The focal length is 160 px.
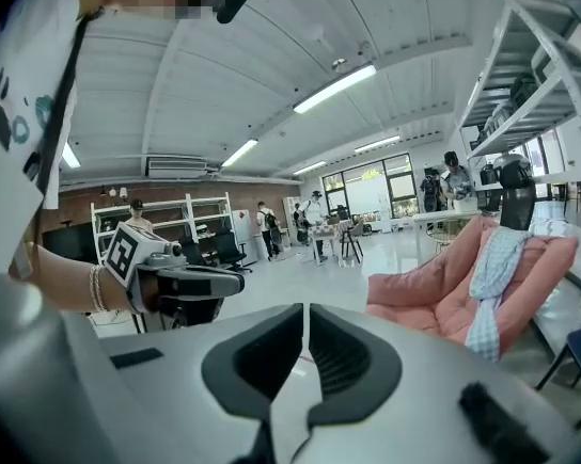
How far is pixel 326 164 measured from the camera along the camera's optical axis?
193.83 inches

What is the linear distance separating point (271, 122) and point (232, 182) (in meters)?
2.630

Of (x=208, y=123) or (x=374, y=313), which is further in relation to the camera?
(x=208, y=123)

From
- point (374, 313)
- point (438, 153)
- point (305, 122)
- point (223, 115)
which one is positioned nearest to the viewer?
point (374, 313)

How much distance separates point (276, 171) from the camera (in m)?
5.122

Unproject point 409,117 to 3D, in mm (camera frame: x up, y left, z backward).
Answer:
(2576, -2629, -2571)

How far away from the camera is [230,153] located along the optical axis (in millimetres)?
3651

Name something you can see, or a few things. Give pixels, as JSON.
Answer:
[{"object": "shirt", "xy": [492, 273]}]

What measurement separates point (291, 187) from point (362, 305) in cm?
532.4

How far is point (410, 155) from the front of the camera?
12.519 ft

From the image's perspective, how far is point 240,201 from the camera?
488.6 centimetres

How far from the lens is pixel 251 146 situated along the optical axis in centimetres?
288.2

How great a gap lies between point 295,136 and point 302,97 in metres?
1.280

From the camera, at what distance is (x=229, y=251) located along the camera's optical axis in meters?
3.698

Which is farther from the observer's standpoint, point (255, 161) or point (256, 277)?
point (255, 161)

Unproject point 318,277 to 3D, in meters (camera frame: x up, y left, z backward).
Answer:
(-0.797, -0.480, -2.709)

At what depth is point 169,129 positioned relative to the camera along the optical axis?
7.155 feet

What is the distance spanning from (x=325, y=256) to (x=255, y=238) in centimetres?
211.1
